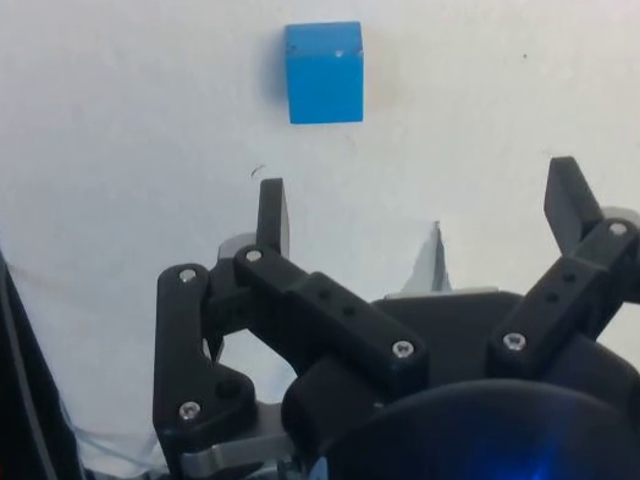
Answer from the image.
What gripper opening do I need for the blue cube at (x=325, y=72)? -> 5.0 cm.
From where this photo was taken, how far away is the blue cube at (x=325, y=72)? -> 48.1 cm.
